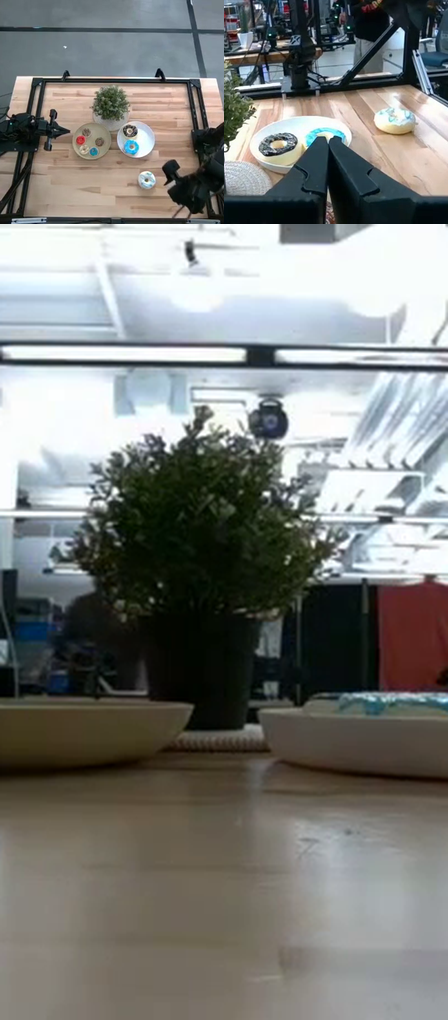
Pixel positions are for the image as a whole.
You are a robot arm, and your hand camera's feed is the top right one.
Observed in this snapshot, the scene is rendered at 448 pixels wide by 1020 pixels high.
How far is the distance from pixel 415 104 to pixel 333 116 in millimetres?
226

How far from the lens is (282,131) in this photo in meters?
0.506

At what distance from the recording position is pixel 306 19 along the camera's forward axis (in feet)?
2.192

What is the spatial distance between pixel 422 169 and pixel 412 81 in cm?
47.2

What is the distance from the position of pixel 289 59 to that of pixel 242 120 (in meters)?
0.465

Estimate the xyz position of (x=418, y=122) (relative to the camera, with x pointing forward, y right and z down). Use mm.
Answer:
(543, 182, 22)

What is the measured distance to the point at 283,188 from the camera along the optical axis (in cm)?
6.0

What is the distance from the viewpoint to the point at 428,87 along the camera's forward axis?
721mm

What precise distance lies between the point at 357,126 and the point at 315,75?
0.327 m

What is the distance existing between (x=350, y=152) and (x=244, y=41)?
2.355 metres

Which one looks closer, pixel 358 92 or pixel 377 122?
pixel 377 122

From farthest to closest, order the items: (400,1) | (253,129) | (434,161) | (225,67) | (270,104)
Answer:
(270,104), (253,129), (400,1), (434,161), (225,67)

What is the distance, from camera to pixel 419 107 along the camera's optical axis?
2.047 feet

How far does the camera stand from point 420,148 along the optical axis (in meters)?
0.442

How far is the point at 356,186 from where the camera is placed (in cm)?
6.5

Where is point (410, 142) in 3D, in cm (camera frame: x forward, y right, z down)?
(46.2, 14.0, 5.9)

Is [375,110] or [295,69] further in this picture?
[295,69]

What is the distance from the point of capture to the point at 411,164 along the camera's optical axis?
1.302 ft

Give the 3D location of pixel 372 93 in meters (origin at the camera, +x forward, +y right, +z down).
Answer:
(0.746, 0.112, -0.059)

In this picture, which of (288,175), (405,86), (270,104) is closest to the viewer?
(288,175)

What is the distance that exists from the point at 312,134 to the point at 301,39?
35.5 centimetres

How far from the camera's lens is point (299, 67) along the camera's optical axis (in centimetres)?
71.8
